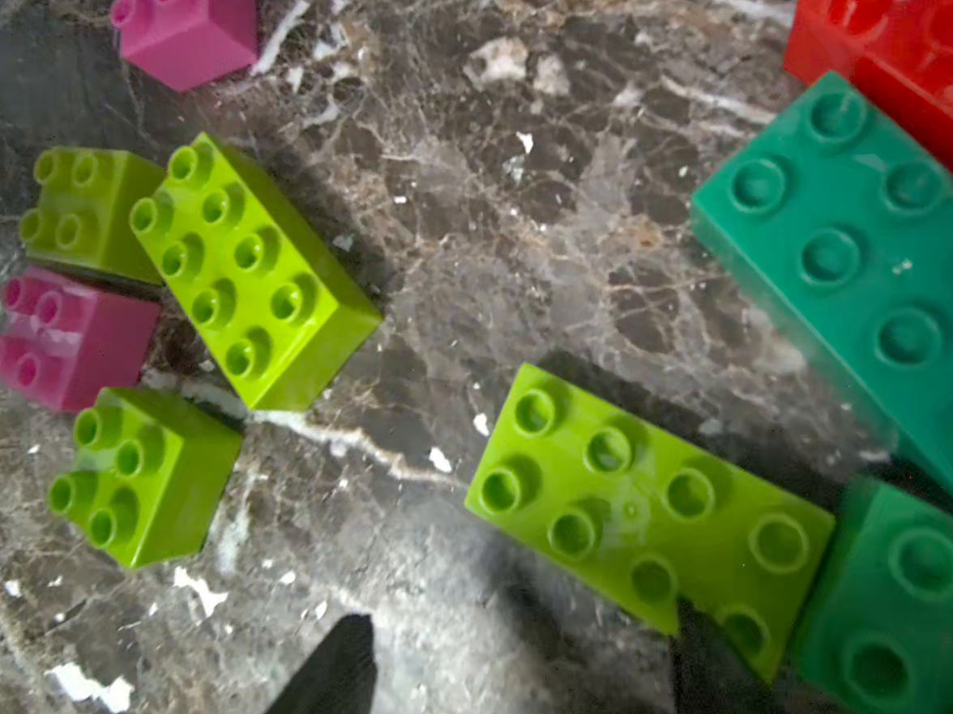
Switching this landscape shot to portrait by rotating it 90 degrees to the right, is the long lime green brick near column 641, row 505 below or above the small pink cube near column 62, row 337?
below
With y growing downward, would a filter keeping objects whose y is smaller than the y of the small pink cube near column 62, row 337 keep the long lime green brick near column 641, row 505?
no
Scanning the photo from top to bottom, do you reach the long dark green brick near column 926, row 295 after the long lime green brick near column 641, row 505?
no
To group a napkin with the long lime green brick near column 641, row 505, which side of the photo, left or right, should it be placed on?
right
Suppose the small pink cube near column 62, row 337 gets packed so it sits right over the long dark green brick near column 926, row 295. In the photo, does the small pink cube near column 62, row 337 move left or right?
right
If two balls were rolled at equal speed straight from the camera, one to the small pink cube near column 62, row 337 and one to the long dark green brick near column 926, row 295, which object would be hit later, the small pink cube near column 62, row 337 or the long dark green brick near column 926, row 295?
the small pink cube
